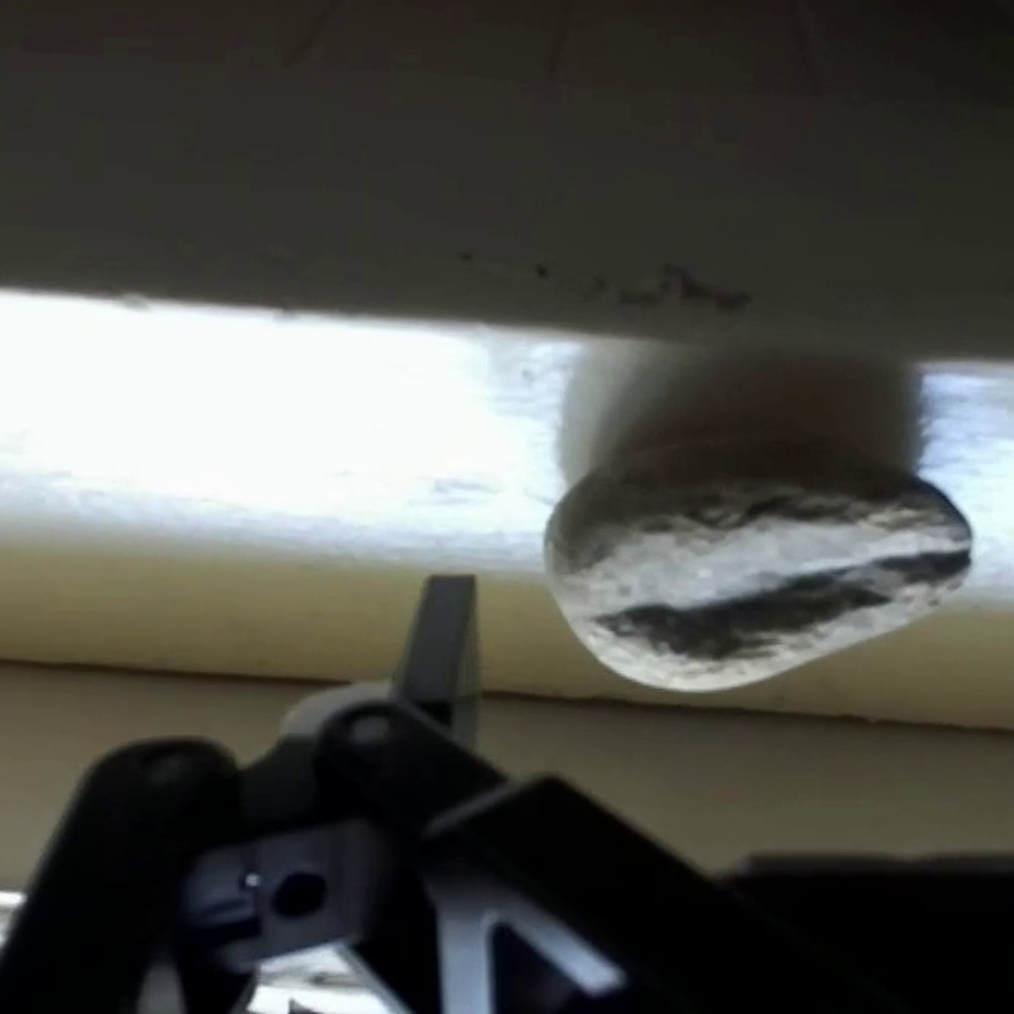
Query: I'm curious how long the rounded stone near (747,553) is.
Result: close to 0.059 m
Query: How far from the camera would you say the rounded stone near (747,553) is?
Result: That's 0.154 m.
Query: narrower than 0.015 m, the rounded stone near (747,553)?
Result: no
